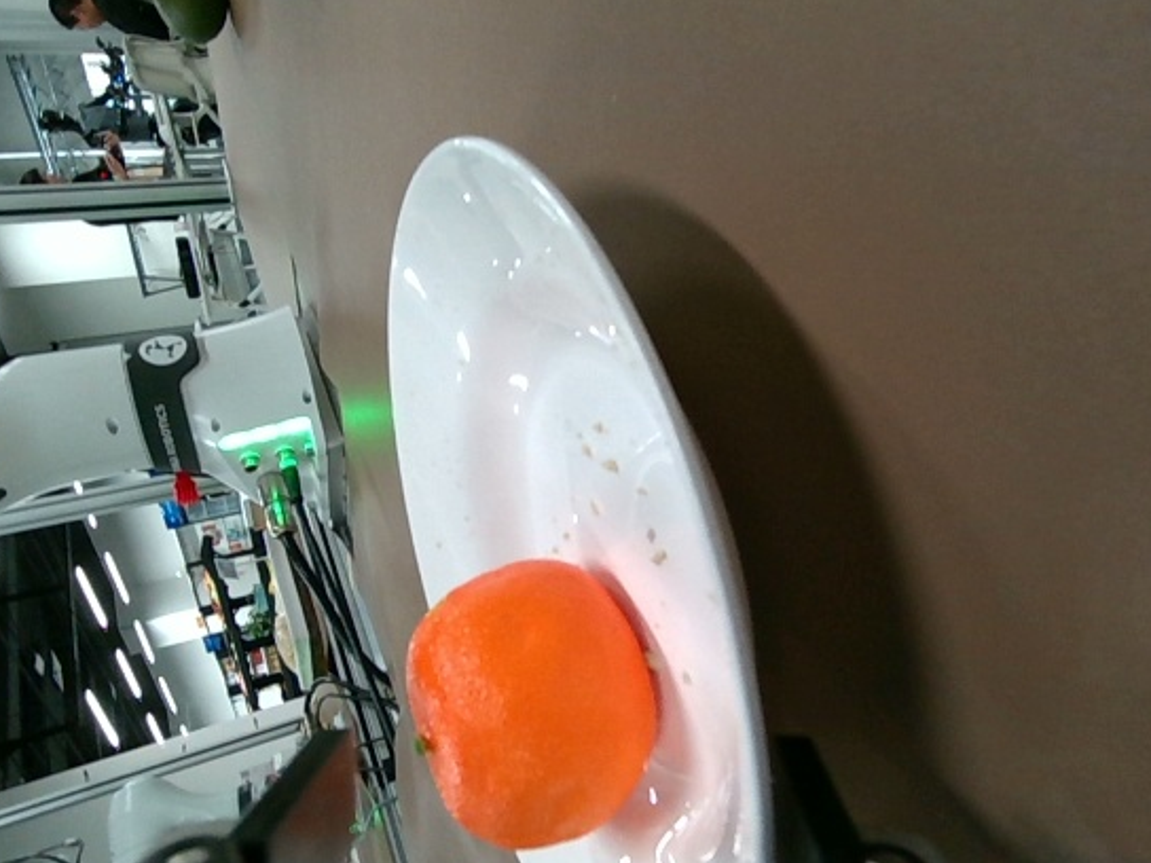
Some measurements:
Kindly provide the distance between the orange seen at column 534, row 699 and the plate seen at column 555, row 421.
77 millimetres

Work out whether the orange seen at column 534, row 699 or the plate seen at column 555, row 421 is the more distant one.
the plate

Teleop here, how wide is the orange seen at column 534, row 699 so I can set the jaws?
63 millimetres

